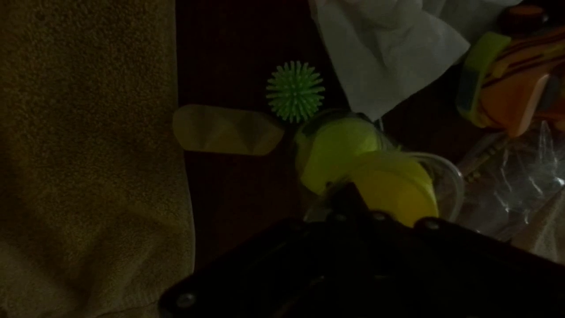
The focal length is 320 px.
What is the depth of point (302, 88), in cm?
21.9
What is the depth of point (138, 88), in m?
0.20
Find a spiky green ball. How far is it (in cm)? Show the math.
Position in the image: (295, 81)
Endpoints: (279, 116), (310, 67)
Size in the image = sqrt((310 - 279)**2 + (116 - 67)**2) = 58 px
Physical size ~ 3.9 cm
Depth = focal length * physical size / size in the image = 320 * 3.9 / 58 = 21.5 cm
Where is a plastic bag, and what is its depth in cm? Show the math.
Position in the image: (513, 168)
Endpoints: (475, 146), (540, 208)
Size in the image = sqrt((540 - 475)**2 + (208 - 146)**2) = 90 px
Physical size ~ 8.4 cm
Depth = focal length * physical size / size in the image = 320 * 8.4 / 90 = 29.9 cm
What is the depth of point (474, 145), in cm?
31.5
